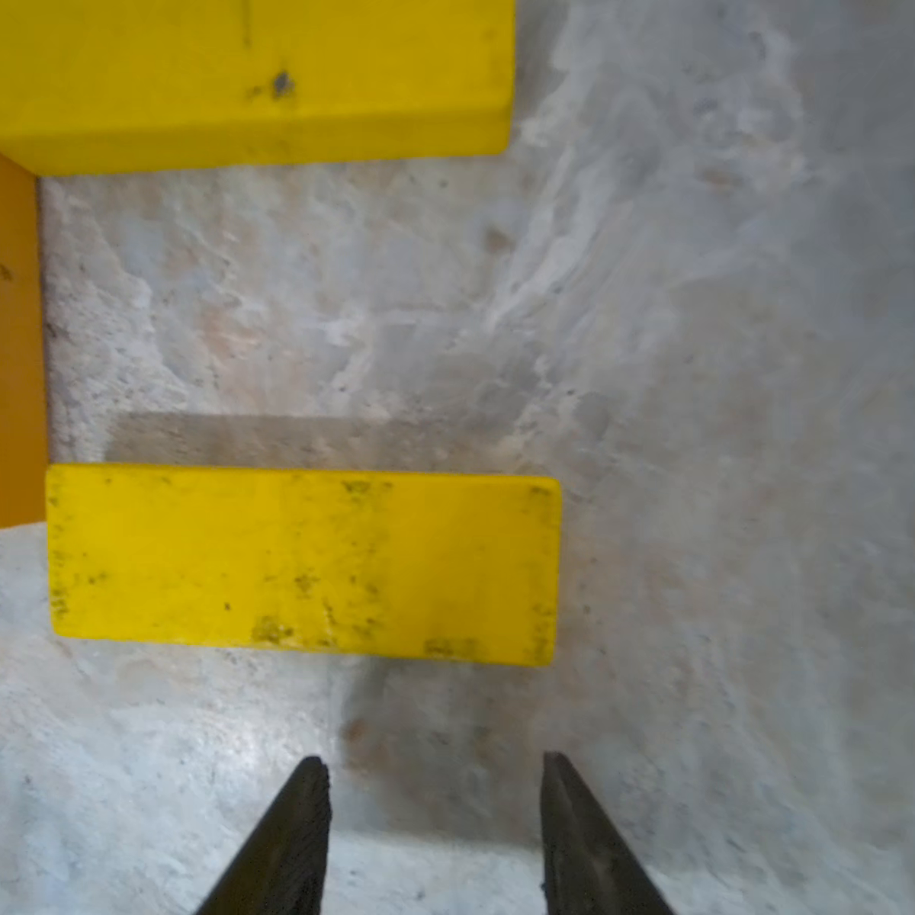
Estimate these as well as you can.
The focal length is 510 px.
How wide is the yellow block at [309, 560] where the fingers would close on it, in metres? 0.029 m
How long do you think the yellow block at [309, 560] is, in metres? 0.090 m
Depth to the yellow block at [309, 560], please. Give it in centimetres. 8.9 cm
